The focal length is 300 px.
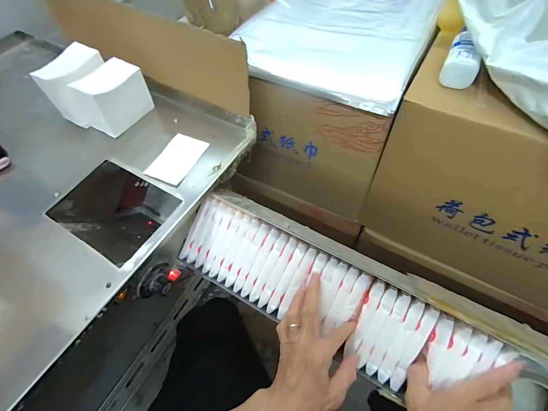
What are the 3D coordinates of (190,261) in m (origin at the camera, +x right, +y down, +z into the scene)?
(-0.141, 0.092, 0.500)

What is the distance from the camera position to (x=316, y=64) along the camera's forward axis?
1.784ft

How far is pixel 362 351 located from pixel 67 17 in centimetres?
78.1

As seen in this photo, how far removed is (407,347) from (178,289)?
0.816m

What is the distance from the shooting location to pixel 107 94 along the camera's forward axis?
463 mm

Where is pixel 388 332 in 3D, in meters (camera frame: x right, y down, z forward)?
(0.147, 0.163, 0.403)

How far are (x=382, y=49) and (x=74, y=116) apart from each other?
1.855 feet

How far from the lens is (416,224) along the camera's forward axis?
2.462ft

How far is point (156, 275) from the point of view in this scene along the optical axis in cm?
46.4

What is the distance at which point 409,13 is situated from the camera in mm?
586

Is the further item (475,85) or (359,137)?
(359,137)

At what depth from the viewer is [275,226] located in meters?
0.449

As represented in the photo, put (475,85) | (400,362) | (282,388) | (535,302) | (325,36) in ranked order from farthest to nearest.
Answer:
(535,302), (325,36), (475,85), (400,362), (282,388)

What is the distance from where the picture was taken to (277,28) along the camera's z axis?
59.7 centimetres

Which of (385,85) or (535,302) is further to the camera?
(535,302)

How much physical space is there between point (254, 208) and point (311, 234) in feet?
0.324

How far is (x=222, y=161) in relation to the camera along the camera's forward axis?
1.608ft

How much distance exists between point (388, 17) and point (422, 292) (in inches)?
21.24

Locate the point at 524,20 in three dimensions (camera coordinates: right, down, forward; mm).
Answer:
(334, -248, 399)

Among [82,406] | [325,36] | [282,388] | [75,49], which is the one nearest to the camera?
[282,388]

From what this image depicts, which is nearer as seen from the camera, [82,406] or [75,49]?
[75,49]

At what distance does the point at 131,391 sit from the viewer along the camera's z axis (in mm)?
883

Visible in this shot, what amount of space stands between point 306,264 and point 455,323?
0.626ft
